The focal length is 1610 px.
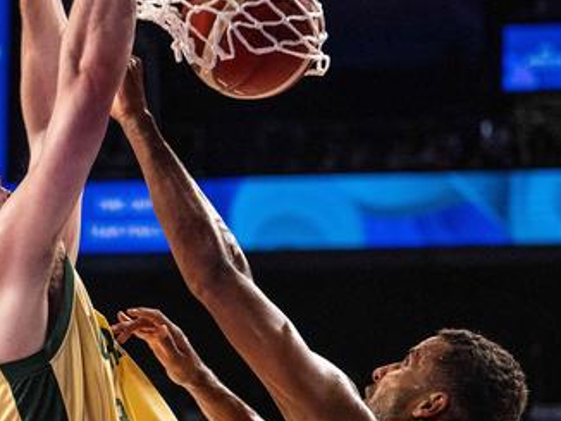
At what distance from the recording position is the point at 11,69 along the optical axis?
1635cm

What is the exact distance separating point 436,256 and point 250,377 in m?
3.51

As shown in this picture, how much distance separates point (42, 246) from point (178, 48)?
938 mm

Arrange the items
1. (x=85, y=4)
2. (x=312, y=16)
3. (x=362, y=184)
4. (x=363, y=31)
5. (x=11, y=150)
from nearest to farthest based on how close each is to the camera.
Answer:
(x=85, y=4) → (x=312, y=16) → (x=11, y=150) → (x=362, y=184) → (x=363, y=31)

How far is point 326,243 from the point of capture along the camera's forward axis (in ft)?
58.8

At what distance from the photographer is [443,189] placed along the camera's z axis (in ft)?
58.8

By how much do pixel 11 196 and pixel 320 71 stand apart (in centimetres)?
99

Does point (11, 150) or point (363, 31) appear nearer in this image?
point (11, 150)

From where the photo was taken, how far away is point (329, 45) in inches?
825

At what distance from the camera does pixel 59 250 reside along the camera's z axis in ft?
9.75

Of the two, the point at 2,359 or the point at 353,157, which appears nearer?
the point at 2,359

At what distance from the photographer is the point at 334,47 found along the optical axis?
21895mm

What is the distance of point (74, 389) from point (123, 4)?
0.70 m

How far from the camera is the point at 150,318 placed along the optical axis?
11.8 ft

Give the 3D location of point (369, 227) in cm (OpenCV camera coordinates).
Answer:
(99, 19, 1798)

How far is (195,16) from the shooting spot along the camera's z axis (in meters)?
3.58

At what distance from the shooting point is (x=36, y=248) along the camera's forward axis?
2768mm

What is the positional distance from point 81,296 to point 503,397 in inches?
41.9

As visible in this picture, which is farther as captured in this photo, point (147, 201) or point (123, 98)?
point (147, 201)

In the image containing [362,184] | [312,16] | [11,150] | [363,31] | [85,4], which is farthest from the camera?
[363,31]

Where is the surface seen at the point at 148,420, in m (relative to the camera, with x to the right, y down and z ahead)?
(-0.26, 0.41, 3.16)

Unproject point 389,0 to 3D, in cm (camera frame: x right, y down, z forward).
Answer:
(147, -283, 2186)

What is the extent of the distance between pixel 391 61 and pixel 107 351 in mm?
18965
